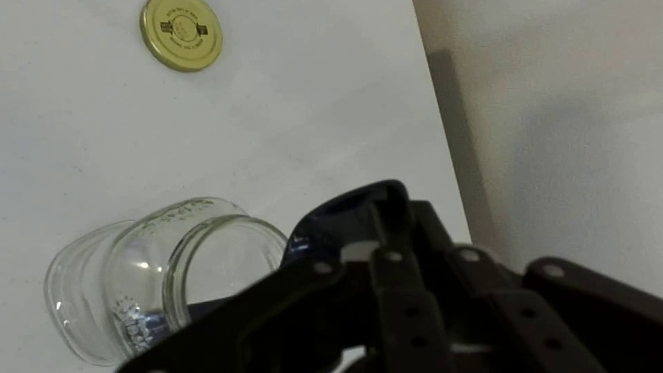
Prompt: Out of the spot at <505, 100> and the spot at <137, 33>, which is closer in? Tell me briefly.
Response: The nearer one is the spot at <137, 33>.

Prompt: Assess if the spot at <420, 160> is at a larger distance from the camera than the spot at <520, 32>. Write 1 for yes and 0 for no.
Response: 0

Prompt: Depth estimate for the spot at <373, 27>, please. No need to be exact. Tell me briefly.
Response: 556 millimeters from the camera.

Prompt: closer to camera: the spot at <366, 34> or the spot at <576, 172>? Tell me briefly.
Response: The spot at <366, 34> is closest.

